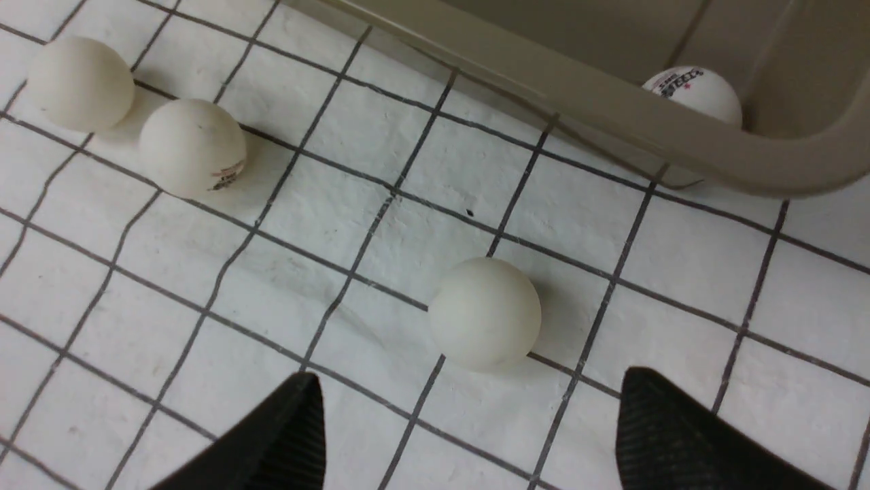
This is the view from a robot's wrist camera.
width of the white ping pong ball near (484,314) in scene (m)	0.038
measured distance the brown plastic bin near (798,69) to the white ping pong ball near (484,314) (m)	0.148
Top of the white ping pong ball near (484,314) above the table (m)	0.033
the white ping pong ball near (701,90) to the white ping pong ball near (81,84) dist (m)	0.244
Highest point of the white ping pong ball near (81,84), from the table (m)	0.034
